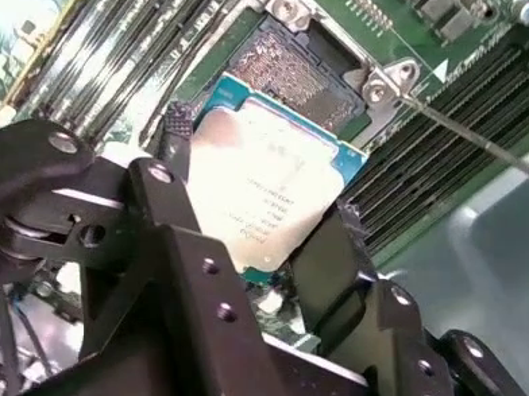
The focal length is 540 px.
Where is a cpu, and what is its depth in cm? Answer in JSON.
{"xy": [280, 181], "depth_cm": 14.2}
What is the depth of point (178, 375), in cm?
7.2
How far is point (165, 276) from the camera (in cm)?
8.3
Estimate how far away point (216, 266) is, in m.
0.087
